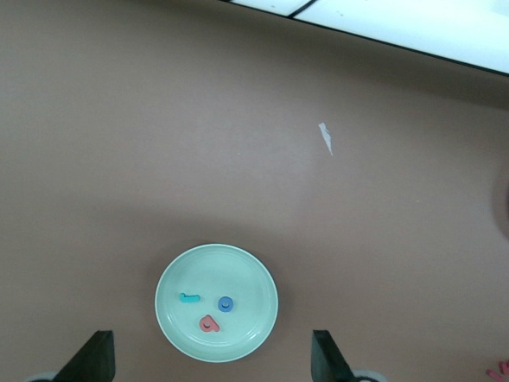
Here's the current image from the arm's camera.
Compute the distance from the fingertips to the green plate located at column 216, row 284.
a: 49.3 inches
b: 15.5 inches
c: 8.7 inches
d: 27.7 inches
b: 15.5 inches
